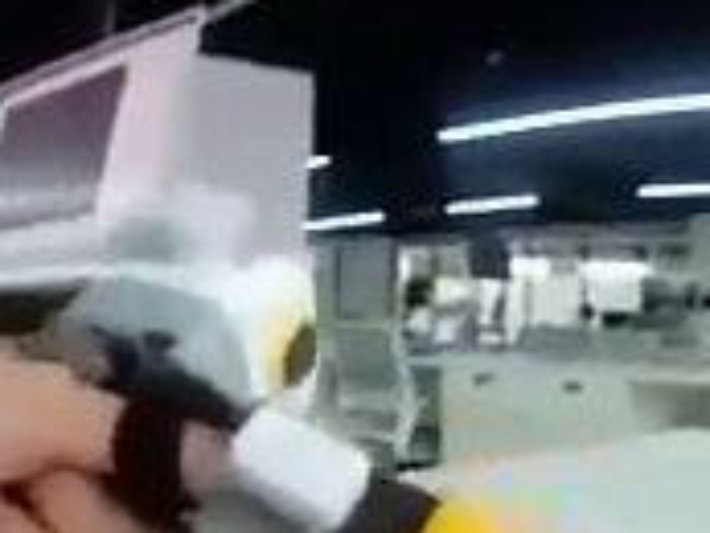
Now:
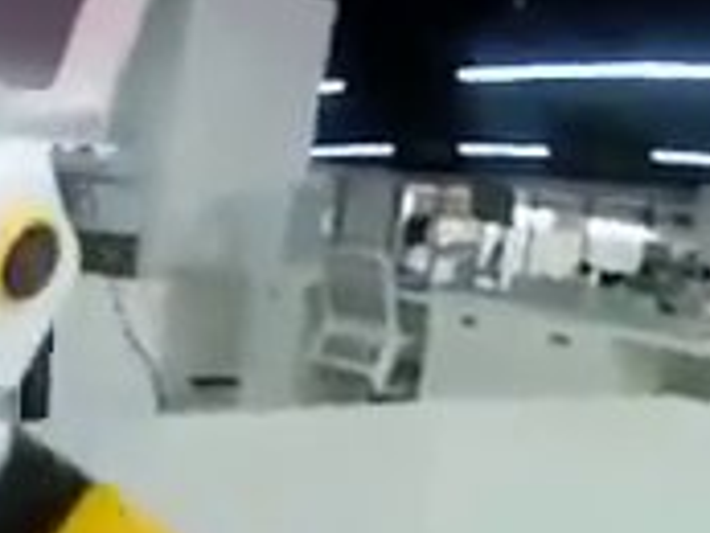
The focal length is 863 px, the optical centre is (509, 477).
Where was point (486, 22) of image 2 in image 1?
[463, 81]
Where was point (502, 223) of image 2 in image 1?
[500, 277]
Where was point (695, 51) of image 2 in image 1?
[669, 85]
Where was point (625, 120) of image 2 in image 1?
[610, 161]
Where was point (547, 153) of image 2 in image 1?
[537, 202]
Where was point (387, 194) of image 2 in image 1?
[383, 261]
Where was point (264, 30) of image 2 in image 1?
[246, 114]
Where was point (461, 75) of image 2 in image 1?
[444, 136]
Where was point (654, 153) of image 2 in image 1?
[641, 190]
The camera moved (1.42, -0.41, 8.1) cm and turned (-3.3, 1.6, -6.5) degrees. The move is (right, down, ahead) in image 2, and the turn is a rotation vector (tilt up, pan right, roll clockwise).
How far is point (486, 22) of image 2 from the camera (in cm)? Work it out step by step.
In image 1: (463, 81)
Lens distortion: too large to triangulate
Estimated depth: about 499.6 cm
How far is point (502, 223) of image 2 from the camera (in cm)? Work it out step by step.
In image 1: (500, 277)
Lens distortion: too large to triangulate
Estimated depth: about 540.5 cm
